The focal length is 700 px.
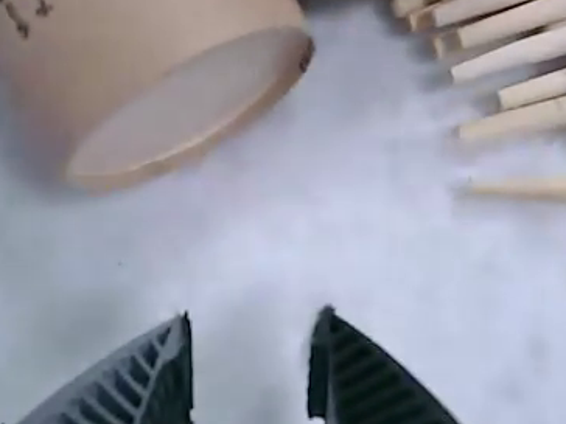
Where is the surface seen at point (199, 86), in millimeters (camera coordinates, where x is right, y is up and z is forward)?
(-14, 22, 121)

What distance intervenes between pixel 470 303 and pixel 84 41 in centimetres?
8.7

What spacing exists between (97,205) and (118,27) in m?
0.059

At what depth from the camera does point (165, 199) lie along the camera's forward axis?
0.154 metres

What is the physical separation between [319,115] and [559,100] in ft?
0.154

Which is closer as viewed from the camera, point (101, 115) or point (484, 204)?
point (101, 115)

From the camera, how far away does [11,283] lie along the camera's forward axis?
155 millimetres

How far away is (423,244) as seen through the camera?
0.144m

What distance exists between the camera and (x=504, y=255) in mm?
141

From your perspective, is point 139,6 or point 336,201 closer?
point 139,6

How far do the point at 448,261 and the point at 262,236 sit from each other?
0.038 m

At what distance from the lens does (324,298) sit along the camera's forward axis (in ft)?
0.474

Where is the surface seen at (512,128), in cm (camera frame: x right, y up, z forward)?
(4.5, 1.7, 14.3)

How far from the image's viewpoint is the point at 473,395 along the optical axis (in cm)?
13.7

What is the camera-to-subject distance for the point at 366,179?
0.148m

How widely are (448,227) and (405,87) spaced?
0.031 m

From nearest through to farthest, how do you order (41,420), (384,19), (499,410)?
(41,420) < (499,410) < (384,19)

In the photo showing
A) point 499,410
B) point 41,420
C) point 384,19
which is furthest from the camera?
point 384,19

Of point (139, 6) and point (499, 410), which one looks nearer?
point (139, 6)

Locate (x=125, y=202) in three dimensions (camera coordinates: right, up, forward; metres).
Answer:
(-0.035, 0.002, 0.155)

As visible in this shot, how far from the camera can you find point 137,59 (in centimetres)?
10.7

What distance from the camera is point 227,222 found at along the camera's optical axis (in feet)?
0.494

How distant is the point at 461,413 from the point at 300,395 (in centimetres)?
3.0
